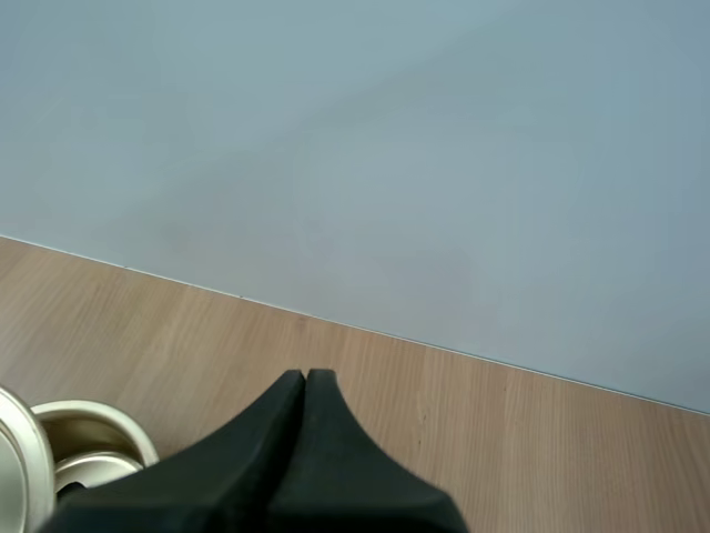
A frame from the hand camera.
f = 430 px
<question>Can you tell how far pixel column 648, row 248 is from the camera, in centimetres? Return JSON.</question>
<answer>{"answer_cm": 26.6}</answer>
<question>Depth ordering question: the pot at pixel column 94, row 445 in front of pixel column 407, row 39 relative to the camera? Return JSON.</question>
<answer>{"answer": false}</answer>
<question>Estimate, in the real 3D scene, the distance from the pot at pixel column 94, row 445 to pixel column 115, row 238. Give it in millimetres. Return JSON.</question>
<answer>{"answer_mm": 209}</answer>
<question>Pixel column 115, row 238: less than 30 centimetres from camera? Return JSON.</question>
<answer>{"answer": false}</answer>
